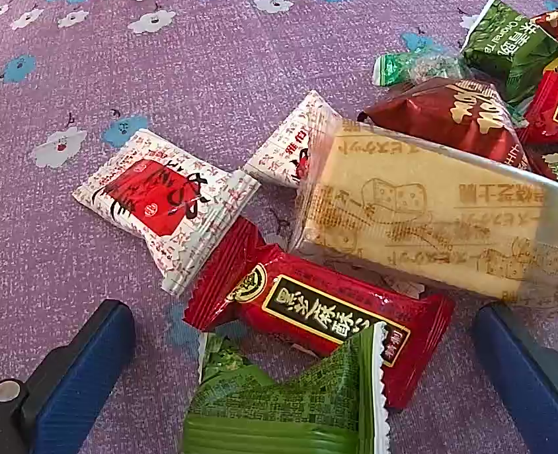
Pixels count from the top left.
Would the spot at pixel (133, 264) be more than 20cm from the camera in this shot? Write 1 for yes and 0 for no. 0
Estimate the true distance between the spot at pixel (173, 364) and the spot at pixel (0, 208). Measure in centimeters. 10.0
Nearer to camera: the spot at pixel (196, 428), or the spot at pixel (0, 208)? spot at pixel (196, 428)
Range to the spot at pixel (264, 289)? Measure in centimeters. 10.4
How far does the camera sit from the spot at pixel (207, 367)? Measure in centimeters. 9.5
40cm: is the spot at pixel (193, 62) farther than that from the camera? Write 1 for yes and 0 for no. 0
Q: distance between the spot at pixel (193, 62) and the spot at pixel (264, 289)? Measure in centimeters. 12.5
